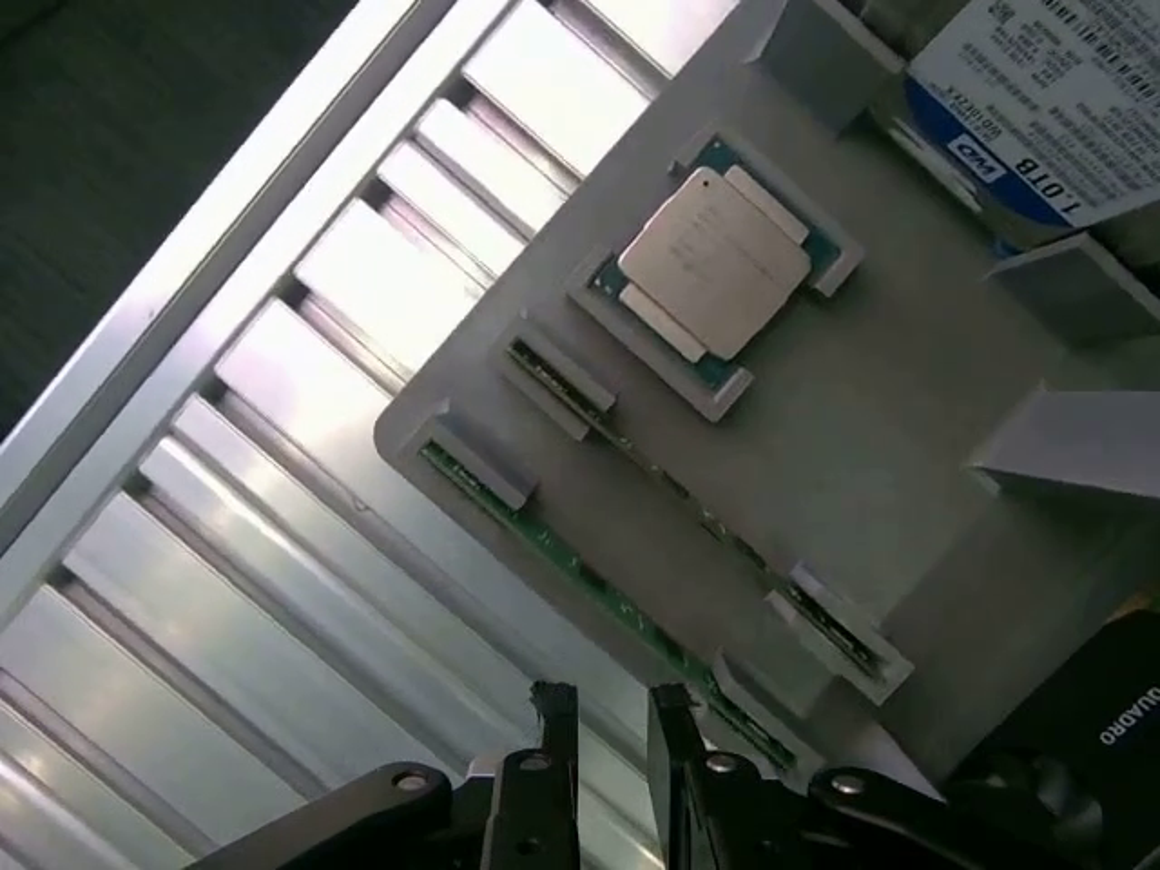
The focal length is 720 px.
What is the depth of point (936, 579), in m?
0.215
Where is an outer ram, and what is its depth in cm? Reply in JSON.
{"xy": [599, 591], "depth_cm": 20.3}
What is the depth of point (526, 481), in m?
0.213
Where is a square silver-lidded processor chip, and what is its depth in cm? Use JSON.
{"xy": [725, 263], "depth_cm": 19.6}
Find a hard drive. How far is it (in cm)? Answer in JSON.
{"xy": [1050, 91], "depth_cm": 14.8}
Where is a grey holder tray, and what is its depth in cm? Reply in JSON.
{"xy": [870, 435], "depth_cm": 21.2}
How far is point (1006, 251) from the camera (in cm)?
20.5
